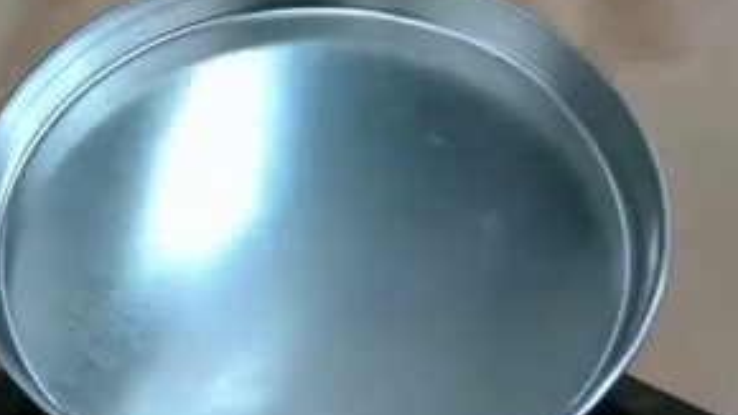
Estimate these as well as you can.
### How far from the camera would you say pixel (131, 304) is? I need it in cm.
9.3 centimetres.

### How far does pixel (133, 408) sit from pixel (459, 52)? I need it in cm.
6.4 centimetres.

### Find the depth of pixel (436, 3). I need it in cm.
11.7 centimetres.

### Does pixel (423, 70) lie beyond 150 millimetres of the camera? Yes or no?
No.

